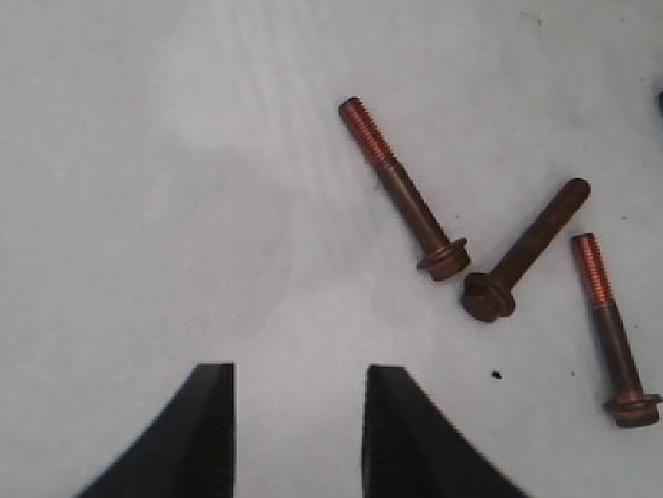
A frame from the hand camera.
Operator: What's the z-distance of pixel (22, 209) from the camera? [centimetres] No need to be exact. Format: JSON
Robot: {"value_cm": 22}
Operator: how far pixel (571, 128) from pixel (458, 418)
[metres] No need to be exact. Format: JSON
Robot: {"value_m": 0.12}
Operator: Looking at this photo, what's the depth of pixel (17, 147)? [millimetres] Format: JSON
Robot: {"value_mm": 218}
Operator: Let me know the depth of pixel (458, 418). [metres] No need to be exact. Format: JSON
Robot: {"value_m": 0.26}
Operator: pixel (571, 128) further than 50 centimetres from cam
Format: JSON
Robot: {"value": false}
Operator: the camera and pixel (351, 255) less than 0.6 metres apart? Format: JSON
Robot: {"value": true}
